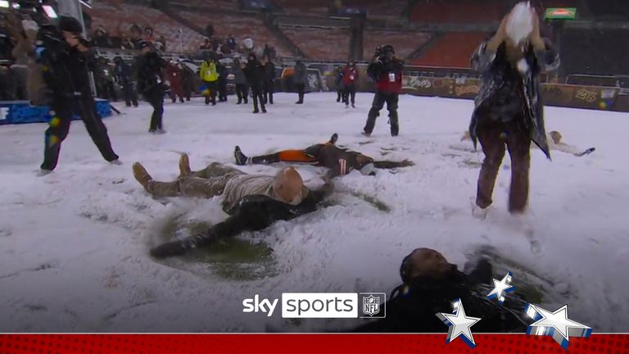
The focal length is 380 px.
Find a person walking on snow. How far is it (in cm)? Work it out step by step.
Location: (510, 108)
Endpoints: (482, 218), (522, 3)
Apparent size = sqrt((522 - 482)^2 + (218 - 3)^2) = 219 px
Actual size: about 203.7 cm
Depth = focal length * actual size / apparent size = 380 * 203.7 / 219 = 353.5 cm
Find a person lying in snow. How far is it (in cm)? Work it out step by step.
Location: (236, 200)
Endpoints: (146, 190), (331, 192)
Apparent size = sqrt((331 - 146)^2 + (192 - 190)^2) = 185 px
Actual size: about 182.5 cm
Depth = focal length * actual size / apparent size = 380 * 182.5 / 185 = 374.9 cm
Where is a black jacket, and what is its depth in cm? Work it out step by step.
Location: (246, 220)
Endpoints: (151, 253), (331, 189)
Apparent size = sqrt((331 - 151)^2 + (253 - 189)^2) = 191 px
Actual size: about 180.9 cm
Depth = focal length * actual size / apparent size = 380 * 180.9 / 191 = 359.9 cm
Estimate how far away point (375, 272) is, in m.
3.19
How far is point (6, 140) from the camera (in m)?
3.40
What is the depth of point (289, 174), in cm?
372.8
